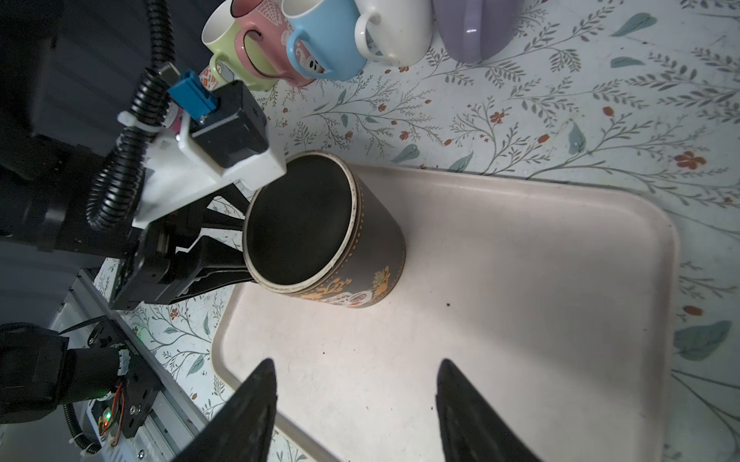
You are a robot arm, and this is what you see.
> Picture this frame reflected across its horizontal center line. On which side of the handle at <371, 15>, left or right, does the red mug at <258, 15> land?
A. left
B. right
A. left
> Which direction, left or right, must x grow across the image so that the handle at <371, 15> gets a smaller x than the red mug at <258, 15>?
A. left
B. right
A. left
